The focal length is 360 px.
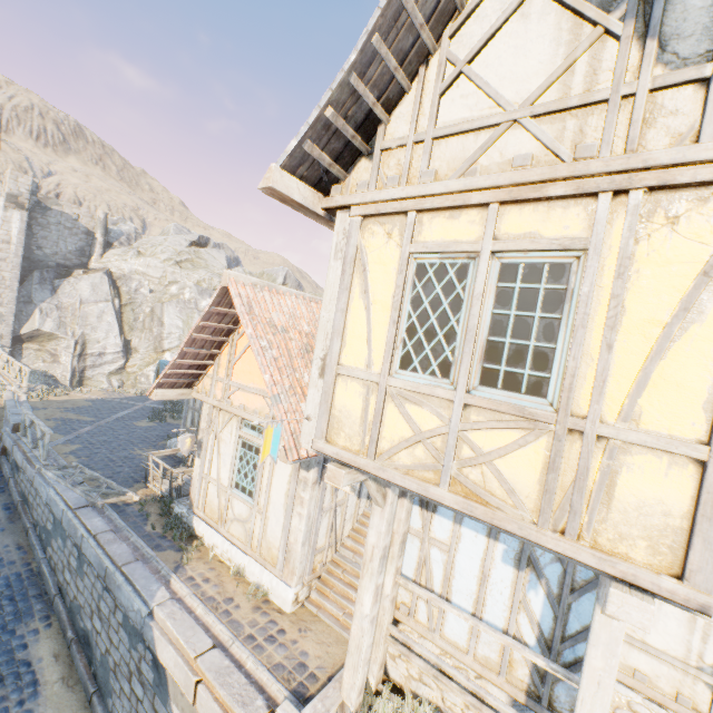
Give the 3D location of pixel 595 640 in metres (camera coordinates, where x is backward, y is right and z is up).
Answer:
(-3.55, 2.38, -2.82)

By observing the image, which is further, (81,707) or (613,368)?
(81,707)

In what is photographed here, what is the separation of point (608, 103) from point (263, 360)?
564cm

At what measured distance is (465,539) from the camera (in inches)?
212

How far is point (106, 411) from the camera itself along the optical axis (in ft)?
58.5

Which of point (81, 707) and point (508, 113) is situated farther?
point (81, 707)

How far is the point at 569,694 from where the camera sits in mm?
4500

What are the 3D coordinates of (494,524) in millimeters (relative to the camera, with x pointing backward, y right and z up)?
(-3109, 1200, -1462)

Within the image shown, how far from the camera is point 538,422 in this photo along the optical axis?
9.82 ft

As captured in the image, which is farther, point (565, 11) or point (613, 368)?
point (565, 11)

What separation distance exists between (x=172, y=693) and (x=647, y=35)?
1006cm

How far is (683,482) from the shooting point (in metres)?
2.47

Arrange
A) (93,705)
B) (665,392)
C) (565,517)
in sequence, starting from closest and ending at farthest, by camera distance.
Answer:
(665,392)
(565,517)
(93,705)

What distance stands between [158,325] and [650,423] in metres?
40.0

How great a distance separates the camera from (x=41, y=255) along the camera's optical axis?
34.1 m

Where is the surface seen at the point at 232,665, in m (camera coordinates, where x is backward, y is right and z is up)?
(-5.53, -1.93, -4.80)

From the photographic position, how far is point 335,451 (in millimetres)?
4176

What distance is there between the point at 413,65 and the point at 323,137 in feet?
3.94

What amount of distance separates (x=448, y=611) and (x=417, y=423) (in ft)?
11.0

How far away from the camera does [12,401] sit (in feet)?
54.1

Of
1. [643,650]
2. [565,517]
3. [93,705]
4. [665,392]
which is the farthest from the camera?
[93,705]

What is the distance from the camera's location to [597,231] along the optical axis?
282 centimetres

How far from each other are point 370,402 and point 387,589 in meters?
3.52
